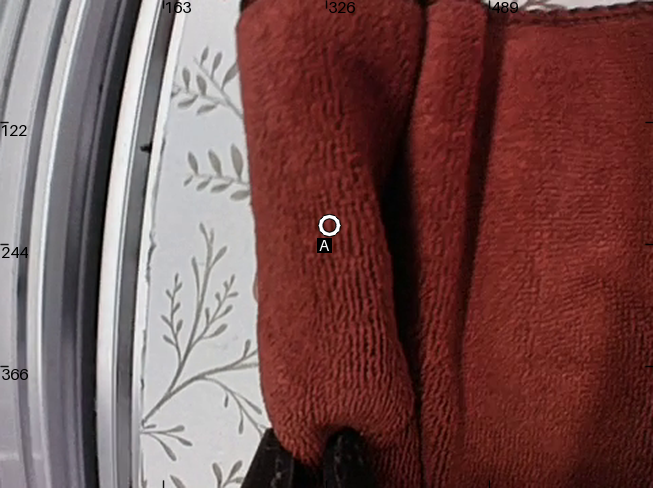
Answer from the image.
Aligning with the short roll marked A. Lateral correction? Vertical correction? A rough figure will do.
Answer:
0 inches to the right, 2 inches up
